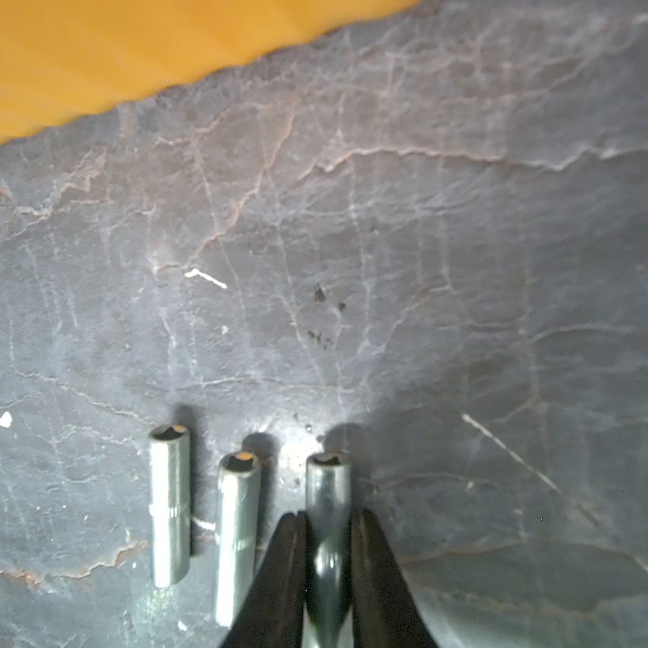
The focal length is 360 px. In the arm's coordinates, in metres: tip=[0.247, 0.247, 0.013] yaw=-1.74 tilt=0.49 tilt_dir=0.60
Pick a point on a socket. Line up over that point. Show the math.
Socket: at (328, 484)
Spot straight below the gripper: (328, 529)
Gap right in the picture ≈ 0.001 m
Gap up in the picture ≈ 0.014 m
Picture right, in the arm's axes = (cos(yaw), sin(yaw)) = (cos(-1.74), sin(-1.74)) = (-0.168, -0.986)
Picture up, in the arm's axes = (-sin(yaw), cos(yaw)) = (0.986, -0.168)
Move = gap right × picture right + gap up × picture up = 0.001 × (-0.168, -0.986) + 0.014 × (0.986, -0.168) = (0.014, -0.003) m
Target = tip + move = (0.247, 0.247) + (0.014, -0.003) = (0.261, 0.244) m
Length of the move = √(0.014² + (-0.003)²) = 0.014 m
Lined up before the move (within 0.02 m)? 0.014 < 0.02, so yes
